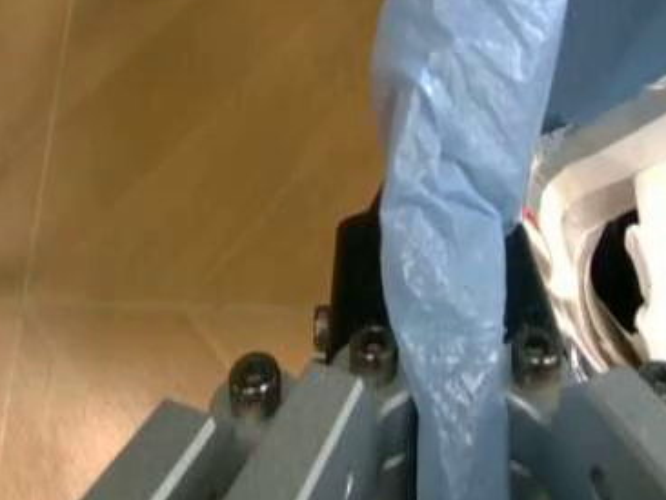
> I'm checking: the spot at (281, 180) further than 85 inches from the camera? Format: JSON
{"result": false}
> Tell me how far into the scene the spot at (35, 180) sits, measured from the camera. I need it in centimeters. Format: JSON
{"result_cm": 83.0}
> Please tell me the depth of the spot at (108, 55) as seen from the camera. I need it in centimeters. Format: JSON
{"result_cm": 88.7}
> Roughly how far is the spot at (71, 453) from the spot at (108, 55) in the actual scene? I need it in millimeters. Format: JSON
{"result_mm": 422}
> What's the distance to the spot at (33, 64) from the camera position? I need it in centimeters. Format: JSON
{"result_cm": 86.9}
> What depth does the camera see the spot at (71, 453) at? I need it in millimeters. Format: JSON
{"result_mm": 752}
